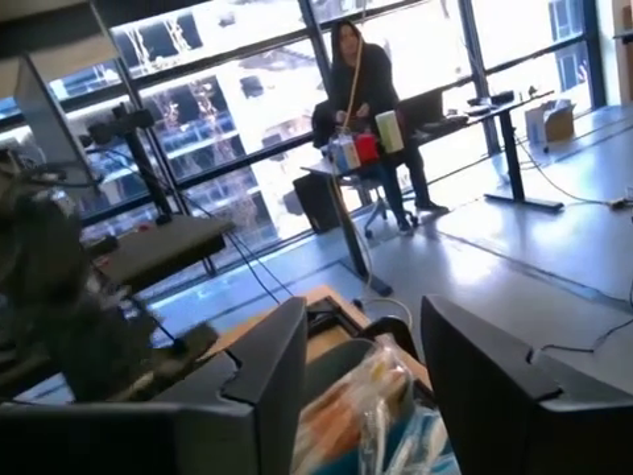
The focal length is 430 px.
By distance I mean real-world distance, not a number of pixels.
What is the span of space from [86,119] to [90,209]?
2.276 feet

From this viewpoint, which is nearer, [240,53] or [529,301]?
[529,301]

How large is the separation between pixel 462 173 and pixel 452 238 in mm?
1400

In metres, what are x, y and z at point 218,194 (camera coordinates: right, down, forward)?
(-0.843, -0.370, 3.705)

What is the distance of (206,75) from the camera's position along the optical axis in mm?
3513

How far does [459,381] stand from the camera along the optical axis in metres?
0.081

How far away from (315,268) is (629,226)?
6.648 ft

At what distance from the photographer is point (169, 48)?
3.397 m

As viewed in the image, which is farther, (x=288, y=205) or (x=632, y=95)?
(x=632, y=95)

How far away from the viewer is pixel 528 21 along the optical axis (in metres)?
4.361

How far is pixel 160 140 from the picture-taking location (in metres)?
3.514

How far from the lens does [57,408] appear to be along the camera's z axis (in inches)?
1.39

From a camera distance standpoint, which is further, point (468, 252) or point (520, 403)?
point (468, 252)

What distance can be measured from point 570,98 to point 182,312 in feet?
15.248

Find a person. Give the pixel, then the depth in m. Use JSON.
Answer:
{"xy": [360, 91], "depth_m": 2.746}

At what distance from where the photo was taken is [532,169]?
12.133 feet

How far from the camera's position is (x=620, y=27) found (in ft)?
14.430

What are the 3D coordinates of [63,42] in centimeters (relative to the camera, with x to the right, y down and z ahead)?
(-174.4, -134.4, 296.7)
